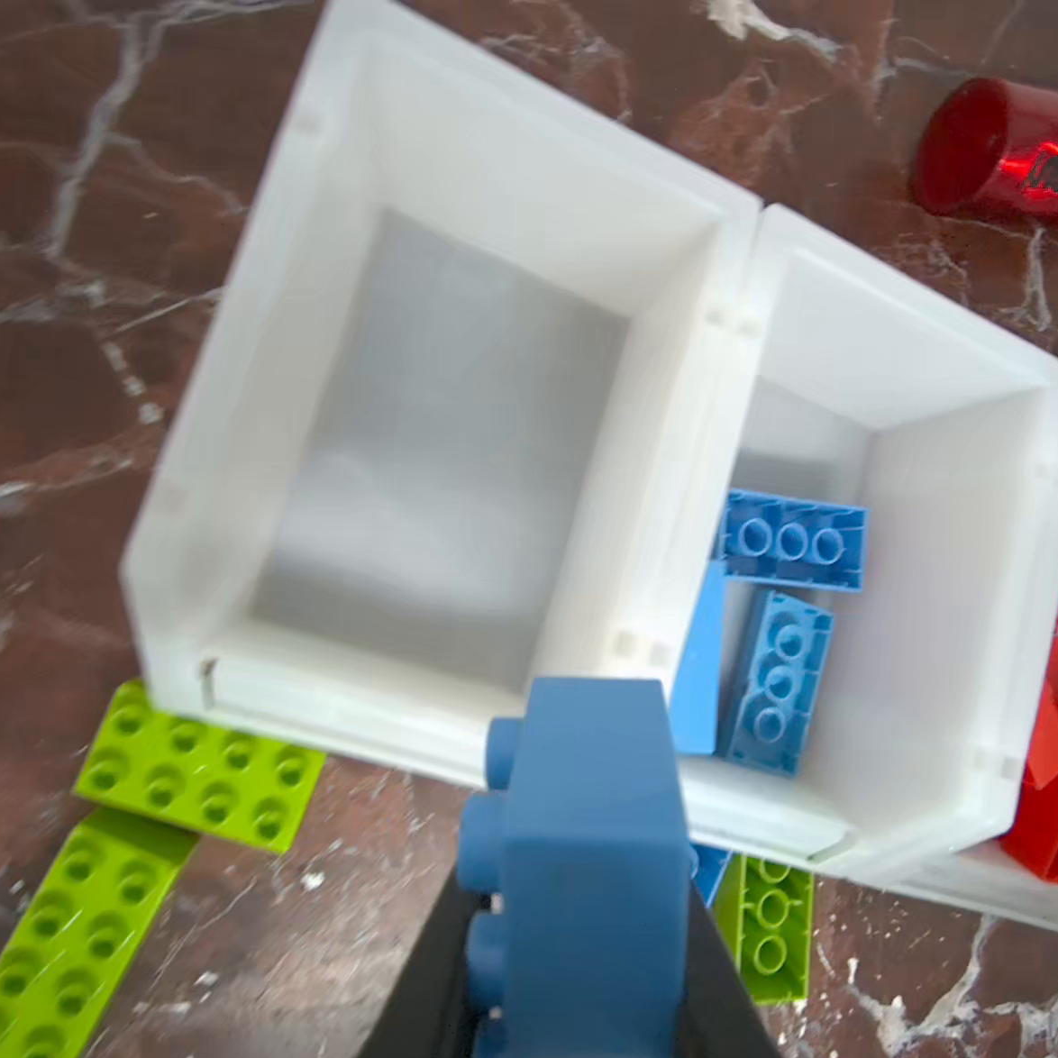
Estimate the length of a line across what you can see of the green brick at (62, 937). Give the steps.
True size ≈ 3.1 cm
Opposite edges: (24, 915), (123, 973)
Size in the image = √((123 − 24)² + (973 − 915)²) = 115 px
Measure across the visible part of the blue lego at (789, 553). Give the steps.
True size ≈ 3.1 cm
Opposite edges: (785, 584), (798, 501)
Size in the image = √((798 − 785)² + (584 − 501)²) = 84 px
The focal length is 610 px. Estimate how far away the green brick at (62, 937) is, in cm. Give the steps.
Depth = focal length × true size / size in the image = 610 × 3.1 / 115 = 16.4 cm
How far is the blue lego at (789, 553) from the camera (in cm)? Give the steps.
Depth = focal length × true size / size in the image = 610 × 3.1 / 84 = 22.5 cm
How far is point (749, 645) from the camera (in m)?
0.243
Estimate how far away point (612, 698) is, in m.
0.090
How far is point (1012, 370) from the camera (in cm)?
19.5
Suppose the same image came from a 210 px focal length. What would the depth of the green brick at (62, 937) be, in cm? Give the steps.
Depth = focal length × true size / size in the image = 210 × 3.1 / 115 = 5.7 cm
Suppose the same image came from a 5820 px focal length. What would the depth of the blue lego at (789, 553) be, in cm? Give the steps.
Depth = focal length × true size / size in the image = 5820 × 3.1 / 84 = 214.8 cm
